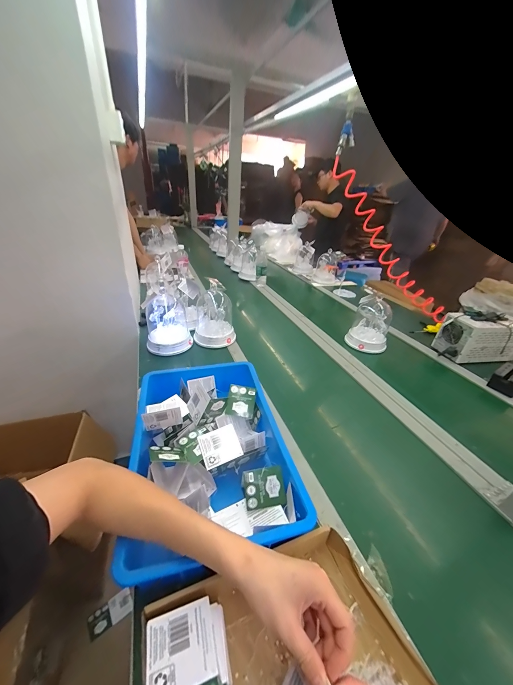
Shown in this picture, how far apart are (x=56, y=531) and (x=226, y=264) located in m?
1.826

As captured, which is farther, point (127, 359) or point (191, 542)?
point (127, 359)

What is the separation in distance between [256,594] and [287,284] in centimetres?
204.7

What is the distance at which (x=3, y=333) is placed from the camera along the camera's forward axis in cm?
88.8

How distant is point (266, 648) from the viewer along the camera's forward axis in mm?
317

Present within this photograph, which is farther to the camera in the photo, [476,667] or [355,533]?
[476,667]

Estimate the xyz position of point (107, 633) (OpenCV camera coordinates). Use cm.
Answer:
(-46.6, 91.0, 80.0)

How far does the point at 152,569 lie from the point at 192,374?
0.404 m

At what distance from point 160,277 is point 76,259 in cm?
39.8

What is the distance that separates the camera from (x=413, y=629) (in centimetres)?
67.6

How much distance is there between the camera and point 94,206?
32.18 inches

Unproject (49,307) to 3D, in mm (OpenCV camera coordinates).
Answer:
(-738, -124, 913)

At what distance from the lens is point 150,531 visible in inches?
12.41

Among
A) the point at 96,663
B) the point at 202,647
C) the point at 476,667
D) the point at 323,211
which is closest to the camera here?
the point at 202,647

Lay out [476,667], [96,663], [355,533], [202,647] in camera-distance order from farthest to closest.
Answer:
[96,663] → [476,667] → [355,533] → [202,647]

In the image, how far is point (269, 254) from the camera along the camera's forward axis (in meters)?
2.307

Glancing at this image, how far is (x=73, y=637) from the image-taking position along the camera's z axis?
0.786 metres

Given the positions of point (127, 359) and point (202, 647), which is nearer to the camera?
point (202, 647)

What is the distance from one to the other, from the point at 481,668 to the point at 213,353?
993 millimetres

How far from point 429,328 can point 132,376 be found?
4.269 ft

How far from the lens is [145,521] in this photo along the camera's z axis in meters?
0.317

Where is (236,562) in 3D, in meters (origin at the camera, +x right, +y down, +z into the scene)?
(-0.022, 0.245, 0.285)

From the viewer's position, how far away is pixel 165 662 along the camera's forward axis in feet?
0.882
